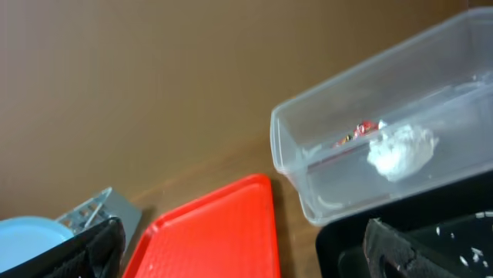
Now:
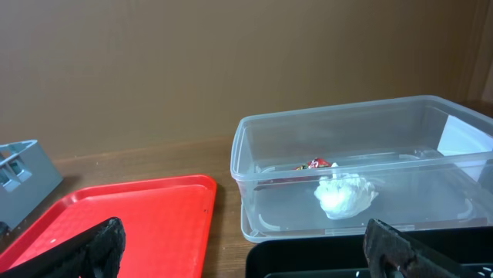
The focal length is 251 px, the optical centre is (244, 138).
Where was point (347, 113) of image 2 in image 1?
[378, 65]
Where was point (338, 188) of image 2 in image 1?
[391, 148]
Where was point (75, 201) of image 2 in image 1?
[156, 229]
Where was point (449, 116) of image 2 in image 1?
out of view
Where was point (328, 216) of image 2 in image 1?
[388, 179]
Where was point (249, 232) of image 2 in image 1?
[313, 217]
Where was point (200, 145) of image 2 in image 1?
[245, 146]
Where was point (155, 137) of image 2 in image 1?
[204, 152]
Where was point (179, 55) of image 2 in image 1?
[198, 71]
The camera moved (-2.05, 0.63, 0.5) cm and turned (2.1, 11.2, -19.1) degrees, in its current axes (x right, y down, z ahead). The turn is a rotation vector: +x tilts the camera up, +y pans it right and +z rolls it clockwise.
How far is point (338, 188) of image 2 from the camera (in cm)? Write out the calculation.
Match in image 1: (391, 148)
Lens distortion: small
Without the rotation = (391, 148) rotated by (-2.1, -11.2, 19.1) degrees = (321, 192)
Disparity in x = 321 − 338 = -17 px
Pixels from centre = 321 − 244 = 77 px
Depth = (focal length × move right − pixels from centre × move ahead) ÷ disparity = (251 × (-2.05) − 77 × 0.5) ÷ (-17) = (-514.55 − 38.5) ÷ (-17) = -553.05 ÷ (-17) = 32.5 cm
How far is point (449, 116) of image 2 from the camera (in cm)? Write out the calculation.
Match in image 1: out of view, so can't triangulate
Depth ≈ 37.0 cm
